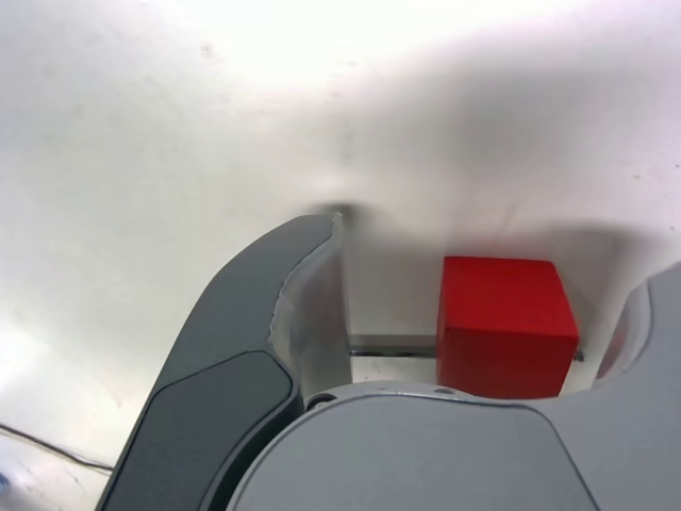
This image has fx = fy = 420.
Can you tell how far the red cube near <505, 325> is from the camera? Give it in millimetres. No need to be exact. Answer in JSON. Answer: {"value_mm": 126}
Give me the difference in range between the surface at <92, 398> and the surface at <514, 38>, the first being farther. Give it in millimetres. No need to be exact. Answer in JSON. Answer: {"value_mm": 162}
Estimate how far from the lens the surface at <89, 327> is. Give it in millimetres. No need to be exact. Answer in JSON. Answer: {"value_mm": 230}
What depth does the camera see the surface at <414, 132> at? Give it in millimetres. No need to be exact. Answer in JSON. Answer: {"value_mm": 135}
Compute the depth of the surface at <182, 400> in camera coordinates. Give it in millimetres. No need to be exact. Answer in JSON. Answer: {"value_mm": 69}
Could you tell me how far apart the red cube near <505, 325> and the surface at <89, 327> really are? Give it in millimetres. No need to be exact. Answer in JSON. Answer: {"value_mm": 217}
